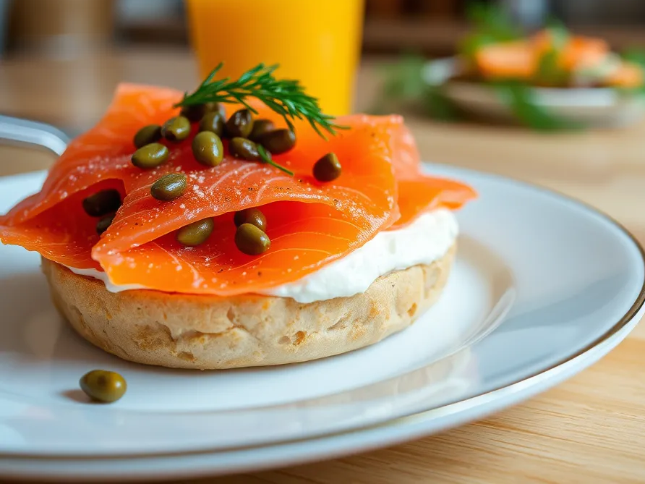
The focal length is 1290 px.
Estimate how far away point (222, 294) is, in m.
0.312
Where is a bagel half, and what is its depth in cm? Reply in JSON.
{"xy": [240, 319], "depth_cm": 31.6}
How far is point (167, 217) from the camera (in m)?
0.316
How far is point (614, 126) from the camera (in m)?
0.546
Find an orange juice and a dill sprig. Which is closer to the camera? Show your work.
Orange juice: pixel (279, 25), depth ≈ 52.3 cm
Dill sprig: pixel (265, 93), depth ≈ 34.9 cm
Comparison: 34.9 < 52.3
Answer: dill sprig
